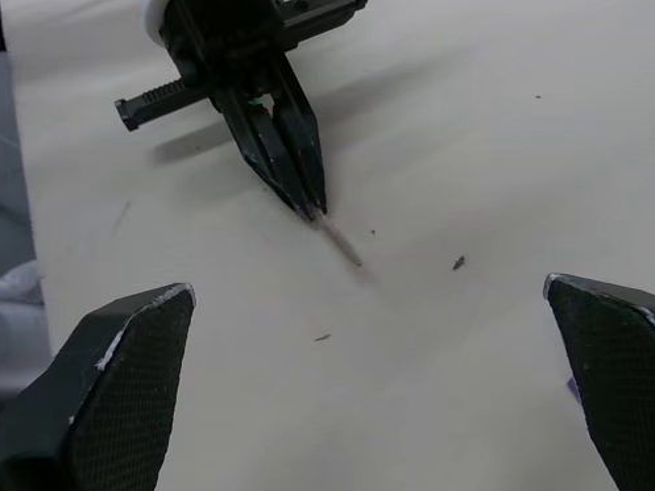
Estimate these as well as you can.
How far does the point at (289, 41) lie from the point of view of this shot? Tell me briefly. Roughly 23.5 cm.
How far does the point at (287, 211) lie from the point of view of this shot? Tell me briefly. Roughly 23.6 cm.
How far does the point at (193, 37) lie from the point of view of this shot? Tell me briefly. Roughly 21.1 cm.
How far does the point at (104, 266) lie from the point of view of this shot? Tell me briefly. Roughly 23.3 cm.
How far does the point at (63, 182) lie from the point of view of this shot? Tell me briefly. Roughly 26.3 cm.
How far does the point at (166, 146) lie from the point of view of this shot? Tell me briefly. Roughly 27.1 cm.
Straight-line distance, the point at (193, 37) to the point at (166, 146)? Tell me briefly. 7.5 cm or so.
